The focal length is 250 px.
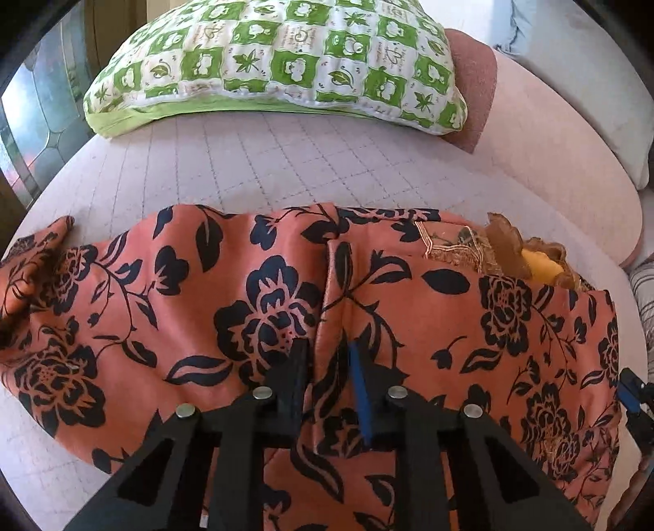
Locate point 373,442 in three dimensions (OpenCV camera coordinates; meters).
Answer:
(0.015, 0.050, 0.065)

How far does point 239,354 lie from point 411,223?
130 millimetres

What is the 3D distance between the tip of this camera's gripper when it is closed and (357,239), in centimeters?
6.2

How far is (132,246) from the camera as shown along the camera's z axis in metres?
0.130

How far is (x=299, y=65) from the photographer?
174mm

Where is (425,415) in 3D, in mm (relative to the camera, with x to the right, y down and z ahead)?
(32, 42, 67)

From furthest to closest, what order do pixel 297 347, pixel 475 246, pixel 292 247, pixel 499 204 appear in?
pixel 499 204 → pixel 475 246 → pixel 292 247 → pixel 297 347

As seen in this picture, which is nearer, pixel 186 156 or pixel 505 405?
pixel 505 405

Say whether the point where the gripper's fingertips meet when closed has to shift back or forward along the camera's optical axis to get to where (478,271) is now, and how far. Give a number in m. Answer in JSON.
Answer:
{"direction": "forward", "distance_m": 0.021}

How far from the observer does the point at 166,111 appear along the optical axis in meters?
0.192

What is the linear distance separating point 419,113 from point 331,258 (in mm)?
223

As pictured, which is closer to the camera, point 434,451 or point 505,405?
point 434,451

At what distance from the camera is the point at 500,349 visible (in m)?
0.133

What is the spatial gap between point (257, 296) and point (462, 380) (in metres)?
0.123

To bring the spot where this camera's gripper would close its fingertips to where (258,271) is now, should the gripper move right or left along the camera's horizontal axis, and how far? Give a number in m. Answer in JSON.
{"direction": "left", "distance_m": 0.035}

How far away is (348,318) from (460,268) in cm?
8.4

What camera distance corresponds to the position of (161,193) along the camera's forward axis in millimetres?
166

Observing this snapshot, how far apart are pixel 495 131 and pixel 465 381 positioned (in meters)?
0.391

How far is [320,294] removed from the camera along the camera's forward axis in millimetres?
120

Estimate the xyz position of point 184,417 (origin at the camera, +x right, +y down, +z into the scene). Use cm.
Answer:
(-4.6, 4.4, 6.4)

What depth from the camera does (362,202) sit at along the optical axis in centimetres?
18.7

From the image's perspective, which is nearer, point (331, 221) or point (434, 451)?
point (434, 451)

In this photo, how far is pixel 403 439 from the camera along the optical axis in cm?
6.0

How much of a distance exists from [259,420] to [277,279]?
0.072 metres

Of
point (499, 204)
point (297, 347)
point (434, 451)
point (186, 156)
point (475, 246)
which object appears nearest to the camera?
point (434, 451)

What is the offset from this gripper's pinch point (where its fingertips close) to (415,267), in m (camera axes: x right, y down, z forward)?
(0.052, -0.043, 0.010)

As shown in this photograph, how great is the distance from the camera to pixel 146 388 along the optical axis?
95 millimetres
